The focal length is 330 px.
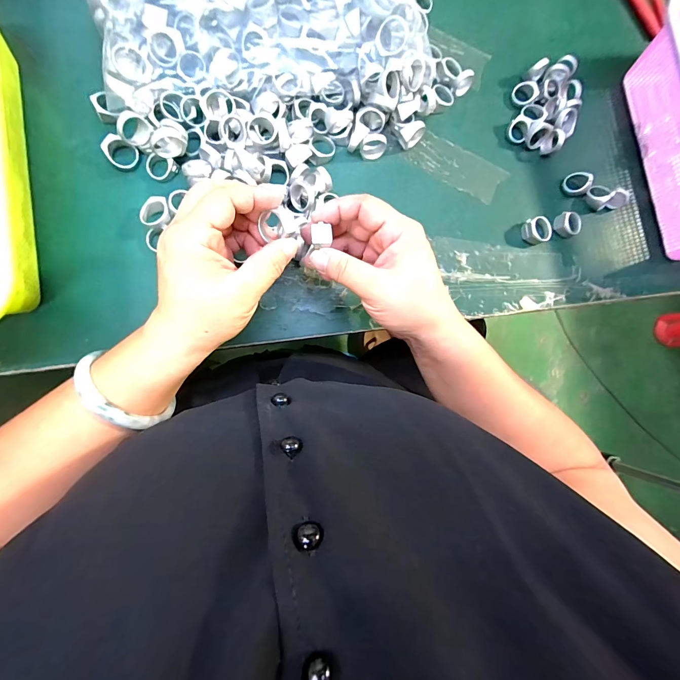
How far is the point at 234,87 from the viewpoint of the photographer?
29.2cm

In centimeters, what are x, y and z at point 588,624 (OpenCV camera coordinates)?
(9.3, 10.7, 12.5)

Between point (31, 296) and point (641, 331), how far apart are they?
1674 mm

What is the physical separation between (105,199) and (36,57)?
0.436ft

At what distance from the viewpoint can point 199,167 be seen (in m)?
0.288

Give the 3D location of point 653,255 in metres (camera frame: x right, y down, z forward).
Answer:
(0.343, -0.092, 0.364)

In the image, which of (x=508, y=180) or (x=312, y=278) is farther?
(x=508, y=180)

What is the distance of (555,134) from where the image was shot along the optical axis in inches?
13.33

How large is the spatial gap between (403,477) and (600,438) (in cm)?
128.1

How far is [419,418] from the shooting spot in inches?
8.12

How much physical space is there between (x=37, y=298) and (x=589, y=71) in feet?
1.912

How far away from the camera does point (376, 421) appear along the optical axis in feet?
0.650

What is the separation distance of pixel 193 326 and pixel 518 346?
3.874ft

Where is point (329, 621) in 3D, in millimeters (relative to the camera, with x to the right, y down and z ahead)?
(-4, 101, 119)

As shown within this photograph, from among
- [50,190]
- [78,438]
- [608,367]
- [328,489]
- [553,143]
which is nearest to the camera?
[328,489]

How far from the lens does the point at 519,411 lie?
270 millimetres

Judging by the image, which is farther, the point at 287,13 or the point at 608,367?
the point at 608,367

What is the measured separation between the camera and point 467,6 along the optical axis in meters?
0.347

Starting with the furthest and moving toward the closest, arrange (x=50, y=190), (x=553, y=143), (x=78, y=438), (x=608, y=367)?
(x=608, y=367), (x=553, y=143), (x=50, y=190), (x=78, y=438)

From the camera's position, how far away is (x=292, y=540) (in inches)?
5.17

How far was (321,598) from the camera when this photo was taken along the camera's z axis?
12.2cm

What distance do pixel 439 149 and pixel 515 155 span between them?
84 millimetres

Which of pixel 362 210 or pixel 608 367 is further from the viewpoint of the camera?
pixel 608 367
